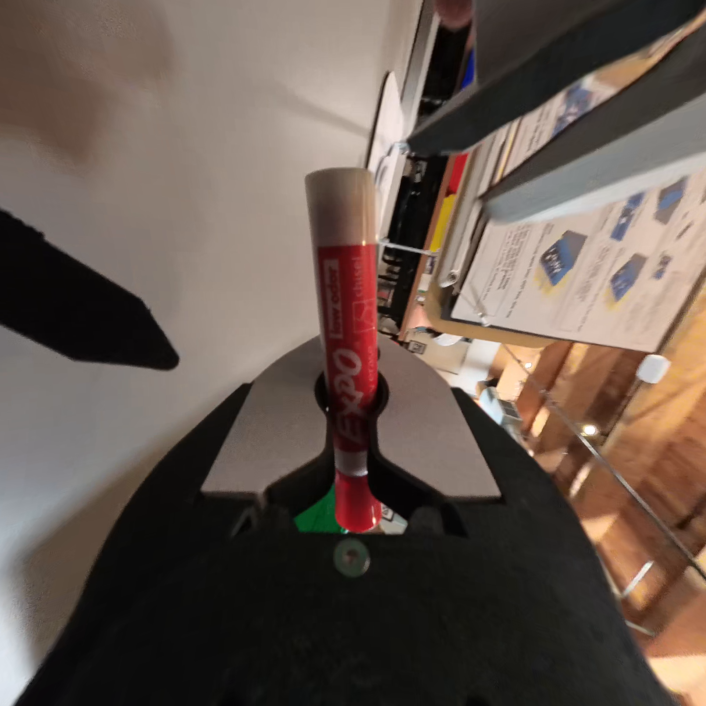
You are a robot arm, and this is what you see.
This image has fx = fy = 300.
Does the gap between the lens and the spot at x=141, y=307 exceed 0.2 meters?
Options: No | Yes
No

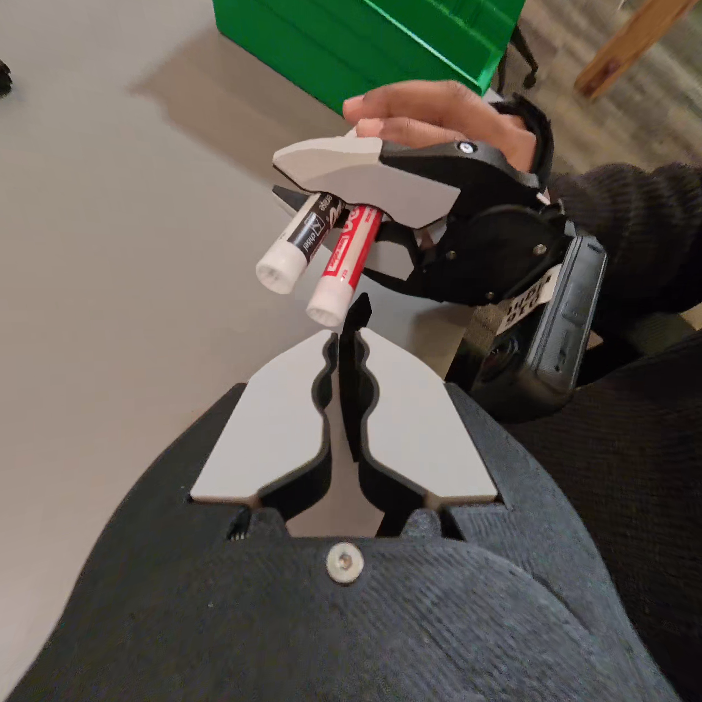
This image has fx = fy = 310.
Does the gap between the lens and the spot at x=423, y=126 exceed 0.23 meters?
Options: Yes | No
No

